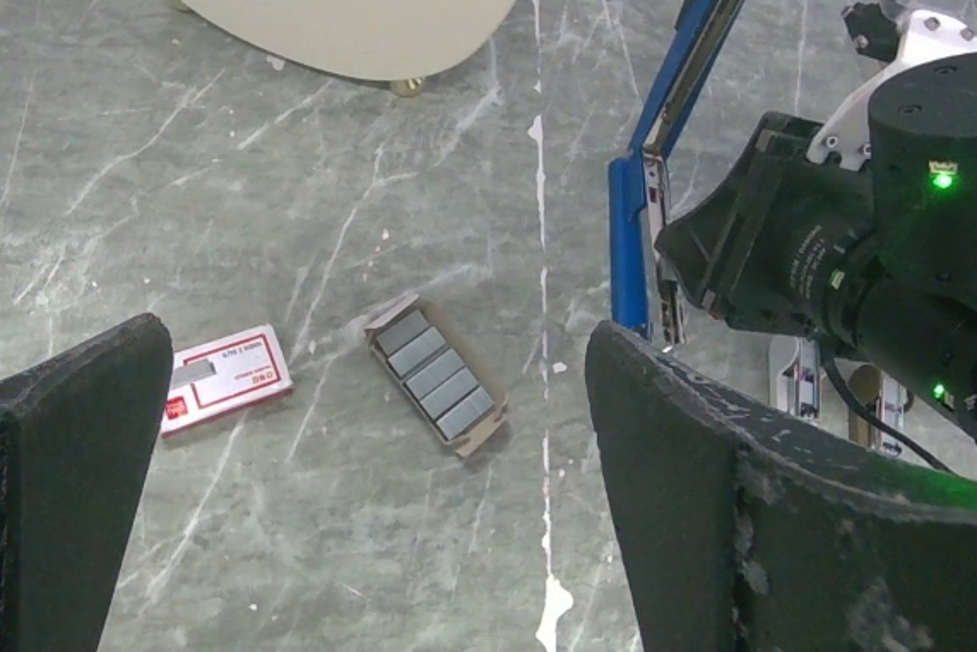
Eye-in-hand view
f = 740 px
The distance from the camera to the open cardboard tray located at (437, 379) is 0.408 meters.
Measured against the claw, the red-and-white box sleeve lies left.
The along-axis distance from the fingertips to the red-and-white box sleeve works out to 0.101 meters.
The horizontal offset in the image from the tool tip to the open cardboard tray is 0.022 meters right.
